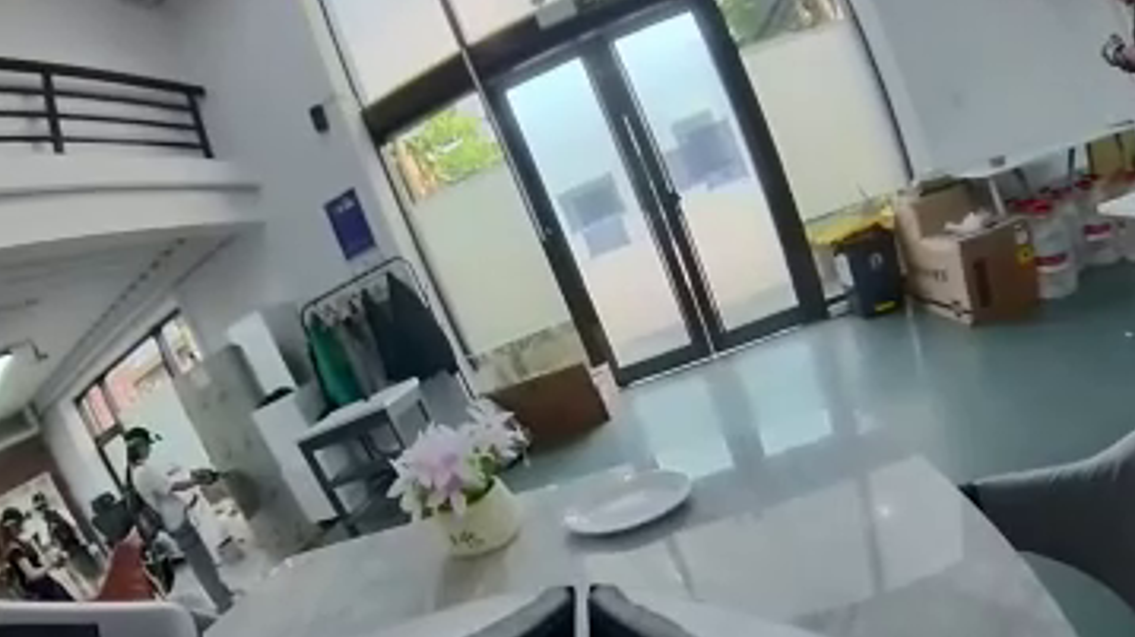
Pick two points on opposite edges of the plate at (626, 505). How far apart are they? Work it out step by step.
True span ≈ 17.3 cm
Opposite edges: (567, 528), (687, 477)
Apparent span = √((687 − 567)² + (528 − 477)²) = 130 px
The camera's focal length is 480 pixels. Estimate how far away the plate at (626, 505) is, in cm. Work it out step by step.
Distance = focal length × true span ÷ apparent span = 480 × 17.3 ÷ 130 = 63.9 cm
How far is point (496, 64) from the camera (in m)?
2.96
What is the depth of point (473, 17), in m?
2.91
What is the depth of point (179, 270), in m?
3.28
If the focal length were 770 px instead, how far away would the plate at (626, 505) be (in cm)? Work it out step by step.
Distance = focal length × true span ÷ apparent span = 770 × 17.3 ÷ 130 = 102.5 cm
